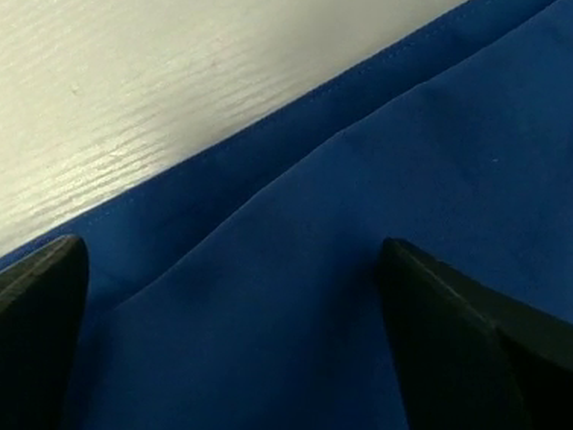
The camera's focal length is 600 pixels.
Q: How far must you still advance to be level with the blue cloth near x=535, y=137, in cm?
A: roughly 2.0 centimeters
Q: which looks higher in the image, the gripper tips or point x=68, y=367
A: the gripper tips
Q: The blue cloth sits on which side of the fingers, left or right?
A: right
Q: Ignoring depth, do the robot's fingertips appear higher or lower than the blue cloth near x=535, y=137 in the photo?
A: lower
